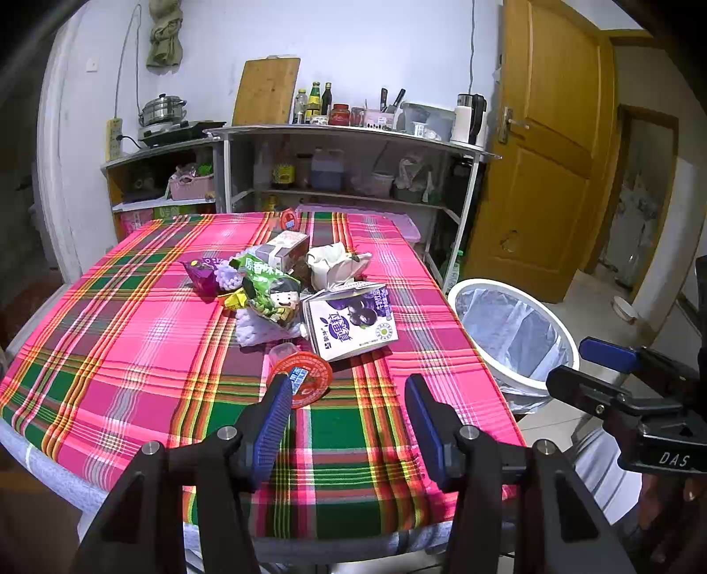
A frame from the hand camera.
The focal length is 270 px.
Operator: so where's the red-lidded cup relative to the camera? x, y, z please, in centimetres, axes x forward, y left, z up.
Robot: (18.3, 3.2, -4.8)
